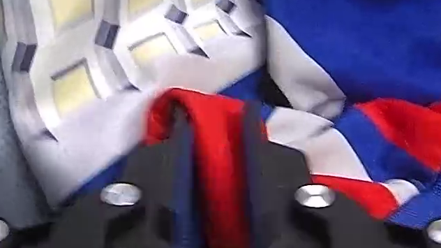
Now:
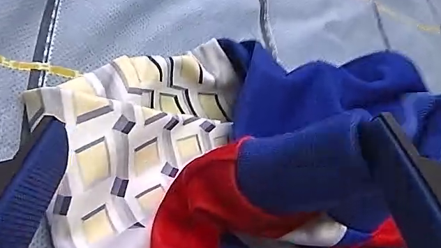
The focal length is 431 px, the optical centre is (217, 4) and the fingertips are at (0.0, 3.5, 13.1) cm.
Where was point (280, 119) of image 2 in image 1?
out of view
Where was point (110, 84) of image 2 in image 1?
out of view
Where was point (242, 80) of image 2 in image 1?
out of view
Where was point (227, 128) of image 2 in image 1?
out of view
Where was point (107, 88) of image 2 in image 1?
out of view
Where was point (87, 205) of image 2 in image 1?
[59, 58]
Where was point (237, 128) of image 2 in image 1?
out of view
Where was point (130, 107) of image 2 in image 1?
out of view
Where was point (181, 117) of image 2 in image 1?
out of view
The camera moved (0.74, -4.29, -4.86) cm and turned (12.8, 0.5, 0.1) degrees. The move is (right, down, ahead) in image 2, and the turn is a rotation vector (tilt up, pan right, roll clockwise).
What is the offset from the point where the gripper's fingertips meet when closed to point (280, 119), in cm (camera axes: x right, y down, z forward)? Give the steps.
In image 1: out of view, so can't triangulate
Estimated depth ≈ 22.5 cm
Right of the camera ≈ 3.4 cm
Down from the camera ≈ 6.2 cm
From the fingertips = (right, down, depth) − fingertips = (3.4, 6.2, 22.5) − (0.0, 3.5, 13.1) = (3.4, 2.7, 9.4) cm
Between the fingers? no
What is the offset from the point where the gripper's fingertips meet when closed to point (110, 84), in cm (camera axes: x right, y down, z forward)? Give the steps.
In image 1: out of view, so can't triangulate
Estimated depth ≈ 21.4 cm
Right of the camera ≈ -5.5 cm
Down from the camera ≈ 4.1 cm
From the fingertips = (right, down, depth) − fingertips = (-5.5, 4.1, 21.4) − (0.0, 3.5, 13.1) = (-5.5, 0.6, 8.3) cm
Between the fingers? no
